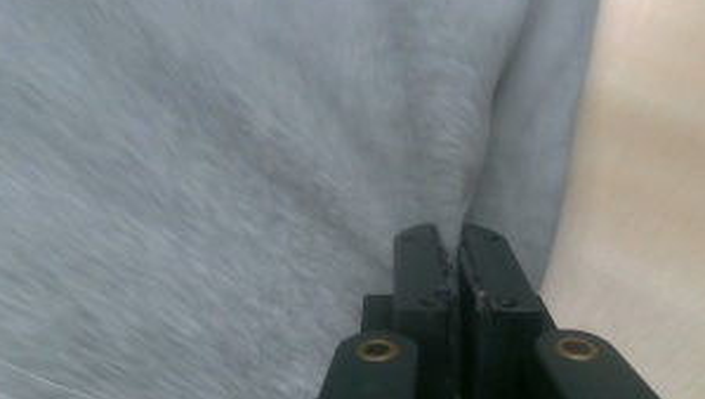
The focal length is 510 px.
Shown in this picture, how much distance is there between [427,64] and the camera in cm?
13.6

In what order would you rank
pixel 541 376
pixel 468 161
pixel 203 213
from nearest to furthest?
pixel 541 376 < pixel 468 161 < pixel 203 213

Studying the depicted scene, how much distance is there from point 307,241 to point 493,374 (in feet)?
0.222

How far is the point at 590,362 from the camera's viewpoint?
6.6 cm

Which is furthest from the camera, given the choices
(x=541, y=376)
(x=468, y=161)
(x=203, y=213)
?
(x=203, y=213)

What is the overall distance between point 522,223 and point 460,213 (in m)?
0.016

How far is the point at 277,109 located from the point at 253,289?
51 millimetres

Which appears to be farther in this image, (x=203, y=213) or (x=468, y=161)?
(x=203, y=213)

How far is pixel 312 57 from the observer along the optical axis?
15.6 centimetres

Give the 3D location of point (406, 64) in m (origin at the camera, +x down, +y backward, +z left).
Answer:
(-0.036, -0.140, -0.015)

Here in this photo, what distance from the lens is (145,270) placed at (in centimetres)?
14.0

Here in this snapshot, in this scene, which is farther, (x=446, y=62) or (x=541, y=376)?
(x=446, y=62)

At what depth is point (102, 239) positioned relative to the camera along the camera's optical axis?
0.483 feet

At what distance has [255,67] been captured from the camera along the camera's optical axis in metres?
0.158

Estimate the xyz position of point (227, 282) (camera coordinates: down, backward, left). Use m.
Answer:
(0.021, -0.134, 0.032)

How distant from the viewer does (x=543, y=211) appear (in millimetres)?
121

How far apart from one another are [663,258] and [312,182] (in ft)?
0.301

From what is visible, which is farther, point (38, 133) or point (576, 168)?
point (38, 133)

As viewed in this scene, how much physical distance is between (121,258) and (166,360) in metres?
0.032

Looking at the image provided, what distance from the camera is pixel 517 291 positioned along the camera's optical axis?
80 mm

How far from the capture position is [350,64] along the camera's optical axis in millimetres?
150

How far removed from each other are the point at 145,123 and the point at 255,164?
4.2cm

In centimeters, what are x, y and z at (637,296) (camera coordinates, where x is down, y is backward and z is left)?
(2.4, -12.0, -7.1)
